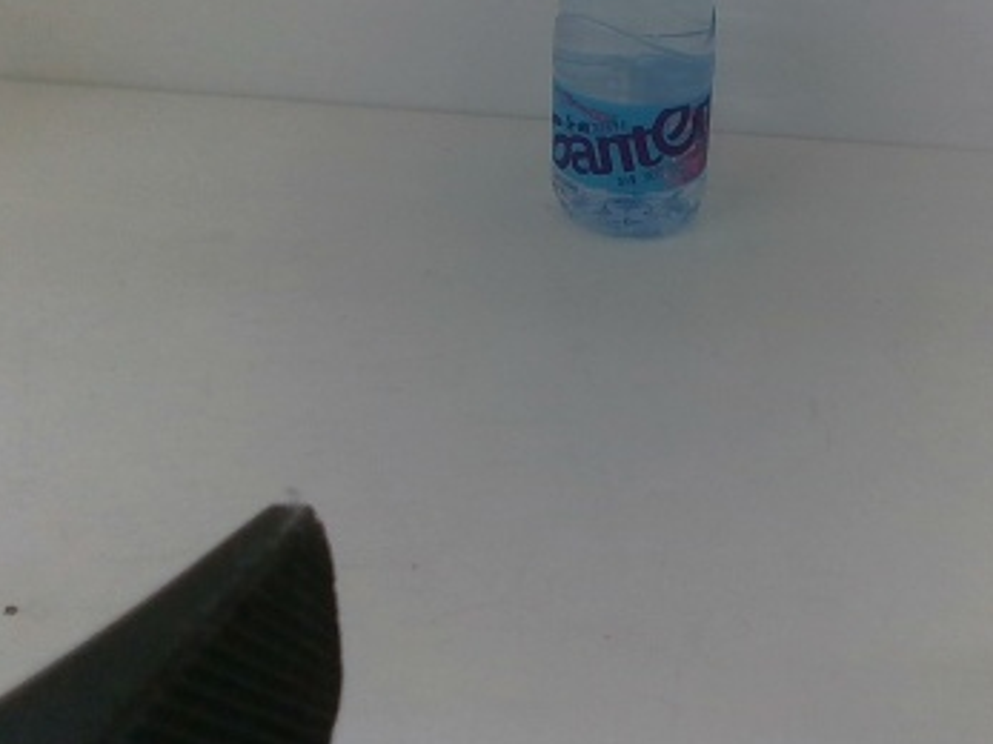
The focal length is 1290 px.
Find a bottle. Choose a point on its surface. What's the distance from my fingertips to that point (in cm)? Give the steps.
Where the fingertips would meet: pixel (724, 613), depth ≈ 11.9 cm
Bottle: pixel (636, 12), depth ≈ 49.5 cm
Forward = object depth - fingertip depth = 49.5 - 11.9 = 37.6 cm
Right of the fingertips ≈ -1.0 cm
Down from the fingertips ≈ -12.8 cm
Straight-line distance = sqrt(forward^2 + right^2 + down^2) = sqrt(37.6^2 + (-1.0)^2 + (-12.8)^2) = 39.7 cm
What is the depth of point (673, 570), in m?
0.363
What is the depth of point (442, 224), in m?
0.539
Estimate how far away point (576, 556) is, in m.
0.366
